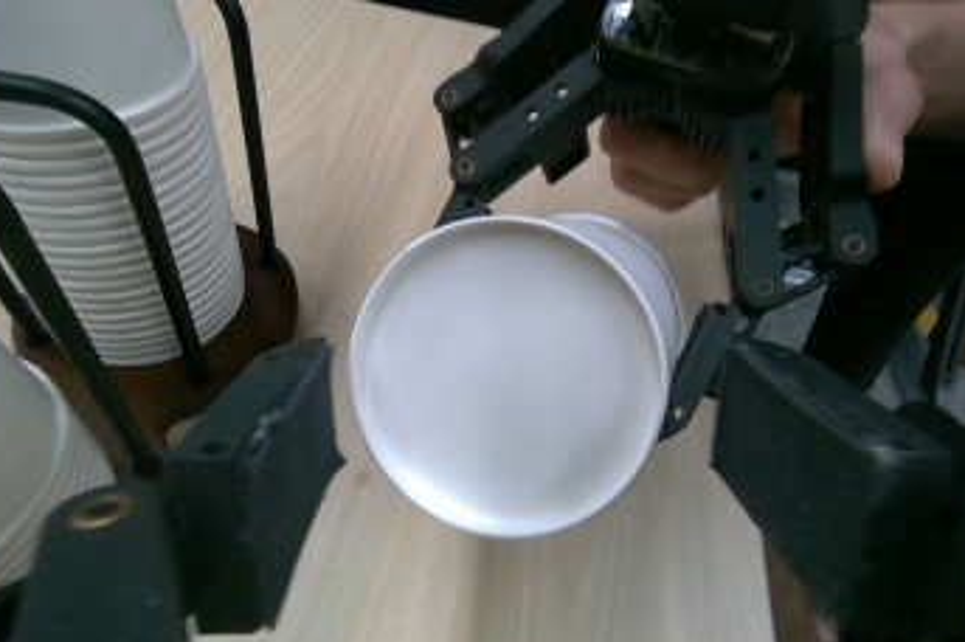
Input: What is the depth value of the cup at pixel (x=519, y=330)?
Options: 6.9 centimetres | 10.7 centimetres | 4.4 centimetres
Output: 10.7 centimetres
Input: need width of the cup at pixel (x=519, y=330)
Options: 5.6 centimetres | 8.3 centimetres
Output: 5.6 centimetres
